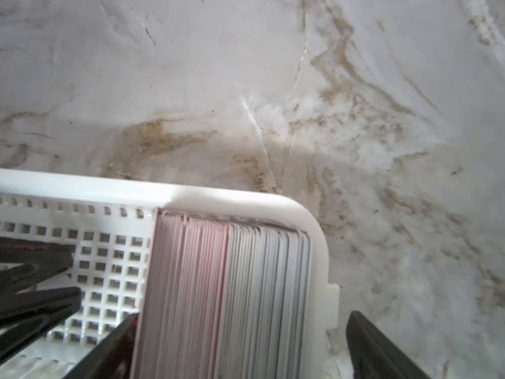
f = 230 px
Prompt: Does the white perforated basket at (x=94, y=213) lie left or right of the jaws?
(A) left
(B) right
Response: (A)

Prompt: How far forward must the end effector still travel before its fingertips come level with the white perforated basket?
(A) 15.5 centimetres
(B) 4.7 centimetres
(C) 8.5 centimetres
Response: (B)

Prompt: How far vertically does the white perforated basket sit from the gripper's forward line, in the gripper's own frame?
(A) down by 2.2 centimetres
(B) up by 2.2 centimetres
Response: (B)

